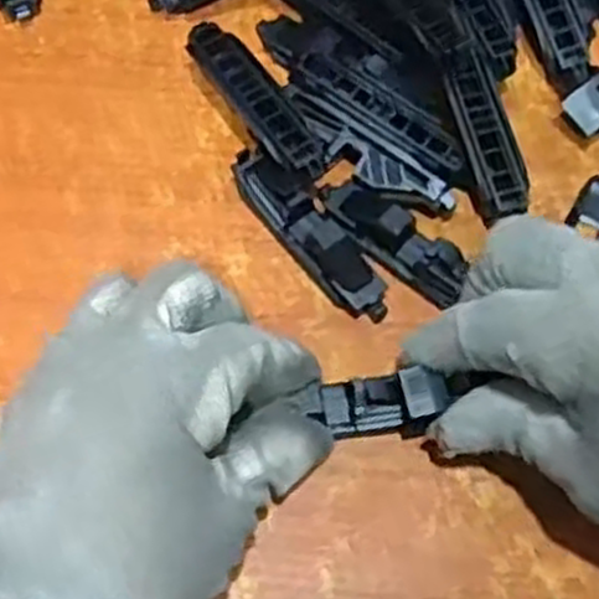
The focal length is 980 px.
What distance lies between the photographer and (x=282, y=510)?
1.089ft

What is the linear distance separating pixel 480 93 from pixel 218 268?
12.3cm

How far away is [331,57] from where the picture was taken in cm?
38.8

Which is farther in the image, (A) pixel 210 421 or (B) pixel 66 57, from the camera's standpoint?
(B) pixel 66 57

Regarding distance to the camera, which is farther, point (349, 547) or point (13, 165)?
point (13, 165)

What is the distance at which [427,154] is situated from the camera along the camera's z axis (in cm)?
37.5

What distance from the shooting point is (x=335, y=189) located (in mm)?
379

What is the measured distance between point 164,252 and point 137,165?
1.61 inches

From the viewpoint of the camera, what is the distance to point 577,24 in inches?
16.06

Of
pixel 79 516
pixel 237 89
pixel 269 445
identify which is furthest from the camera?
pixel 237 89

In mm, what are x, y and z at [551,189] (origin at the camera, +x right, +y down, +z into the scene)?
(99, -44, 391)

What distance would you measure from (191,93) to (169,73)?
0.046 ft

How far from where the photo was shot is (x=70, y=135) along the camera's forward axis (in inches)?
15.36

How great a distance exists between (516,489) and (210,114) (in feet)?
0.616

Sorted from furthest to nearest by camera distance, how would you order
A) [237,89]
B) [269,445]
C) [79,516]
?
[237,89] > [269,445] > [79,516]

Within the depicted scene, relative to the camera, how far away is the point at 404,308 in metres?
0.365

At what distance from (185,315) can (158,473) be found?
59 mm

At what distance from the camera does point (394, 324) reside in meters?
0.362

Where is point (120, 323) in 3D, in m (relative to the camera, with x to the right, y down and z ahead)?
(-0.054, 0.007, 0.296)

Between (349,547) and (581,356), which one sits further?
(349,547)

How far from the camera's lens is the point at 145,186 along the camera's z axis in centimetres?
38.3

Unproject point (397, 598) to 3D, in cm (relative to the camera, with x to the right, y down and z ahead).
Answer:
(3.2, 9.7, 32.1)

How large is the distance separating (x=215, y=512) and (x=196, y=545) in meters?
0.011
